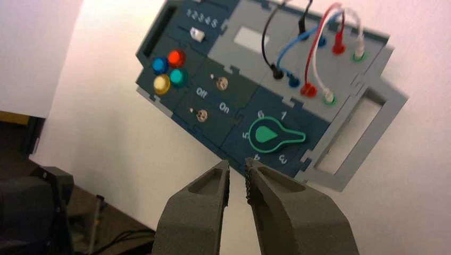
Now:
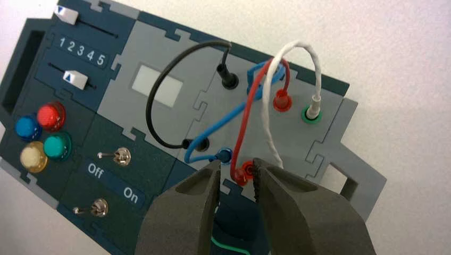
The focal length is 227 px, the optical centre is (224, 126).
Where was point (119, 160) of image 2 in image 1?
[220, 85]
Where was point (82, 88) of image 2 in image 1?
[200, 41]
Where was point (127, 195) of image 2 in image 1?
[222, 108]
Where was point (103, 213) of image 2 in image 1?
[204, 119]
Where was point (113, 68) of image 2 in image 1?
[221, 28]
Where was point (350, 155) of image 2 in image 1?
[383, 82]
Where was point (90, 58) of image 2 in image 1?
[207, 22]
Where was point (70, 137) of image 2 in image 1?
[187, 72]
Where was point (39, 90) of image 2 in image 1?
[169, 43]
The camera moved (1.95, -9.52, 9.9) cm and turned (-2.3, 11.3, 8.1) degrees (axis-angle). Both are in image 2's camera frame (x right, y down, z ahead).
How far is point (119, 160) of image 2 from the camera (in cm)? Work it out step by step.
Match in image 1: (220, 85)
Lens distortion: small
Without the rotation = (220, 85) rotated by (2.3, -11.3, -8.1) degrees = (168, 79)
Disparity in y = 79 - 160 = -81 px
Pixels from centre = 79 - 126 = -47 px
Depth = (focal length · move down - pixels from centre · move ahead) / disparity = (227 · (-9.52) - (-47) · 9.9) / (-81) = (-2161.04 - (-465.3)) / (-81) = -1695.74 / (-81) = 20.9 cm
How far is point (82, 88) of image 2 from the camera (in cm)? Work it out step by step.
Match in image 1: (200, 41)
Lens distortion: small
Without the rotation = (200, 41) rotated by (2.3, -11.3, -8.1) degrees = (139, 34)
Disparity in x = 139 - 82 = 57 px
Pixels from centre = 139 - 224 = -85 px
Depth = (focal length · move right - pixels from centre · move ahead) / disparity = (227 · 1.95 - (-85) · 9.9) / 57 = (442.65 - (-841.5)) / 57 = 1284.15 / 57 = 22.5 cm
